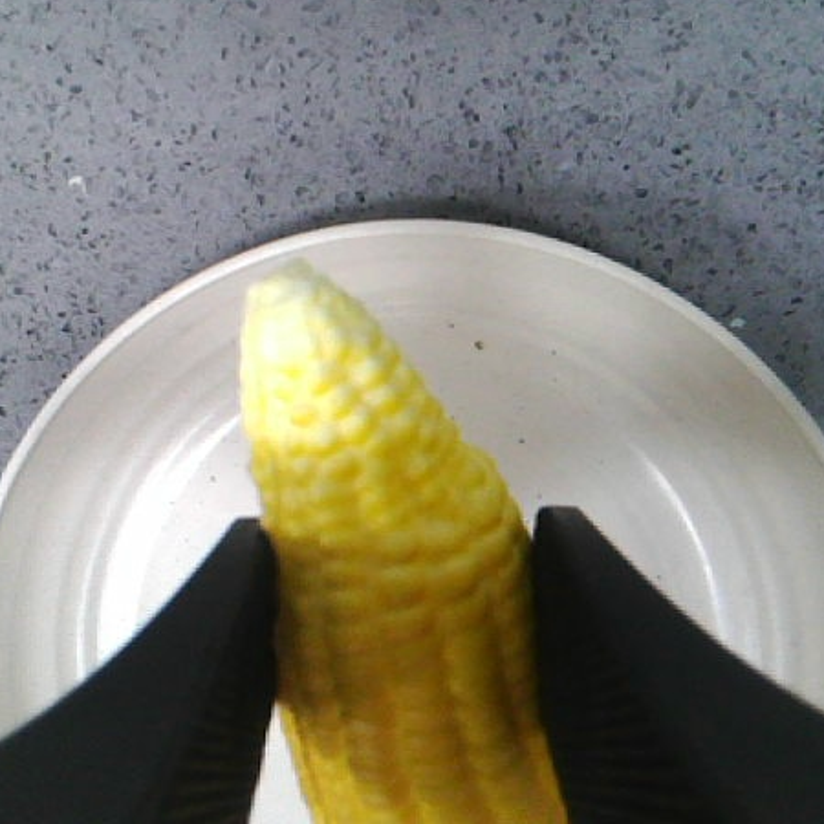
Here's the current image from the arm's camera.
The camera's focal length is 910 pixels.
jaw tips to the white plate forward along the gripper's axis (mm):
83
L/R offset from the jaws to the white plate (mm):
48 to the right
